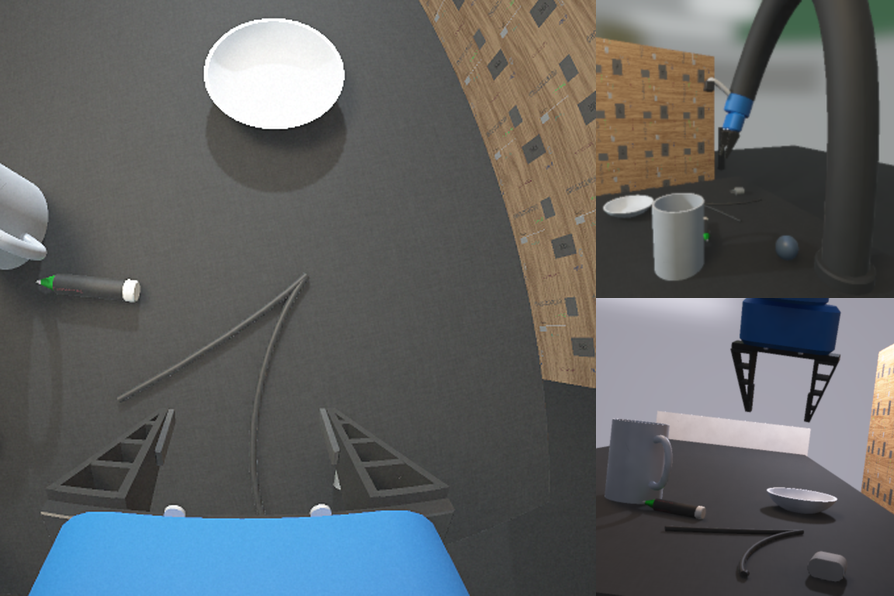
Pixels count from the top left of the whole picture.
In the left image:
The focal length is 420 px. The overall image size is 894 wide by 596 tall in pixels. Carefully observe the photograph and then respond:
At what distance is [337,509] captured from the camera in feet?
0.948

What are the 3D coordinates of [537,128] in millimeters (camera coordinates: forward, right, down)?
(571, 397, -271)

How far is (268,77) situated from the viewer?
30.4 centimetres

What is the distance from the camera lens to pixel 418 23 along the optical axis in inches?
12.67

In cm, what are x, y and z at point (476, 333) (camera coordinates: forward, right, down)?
(30.5, 13.9, 2.7)

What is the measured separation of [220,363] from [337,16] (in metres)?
0.314

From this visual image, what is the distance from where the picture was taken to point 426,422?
0.298 m

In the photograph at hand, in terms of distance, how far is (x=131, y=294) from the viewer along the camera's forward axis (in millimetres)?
275

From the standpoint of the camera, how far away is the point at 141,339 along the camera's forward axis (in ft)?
0.945

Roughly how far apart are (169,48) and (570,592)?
1797 millimetres

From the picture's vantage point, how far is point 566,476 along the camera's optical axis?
3.365 ft

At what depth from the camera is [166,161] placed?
0.977 ft

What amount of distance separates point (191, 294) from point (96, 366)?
9.2 centimetres
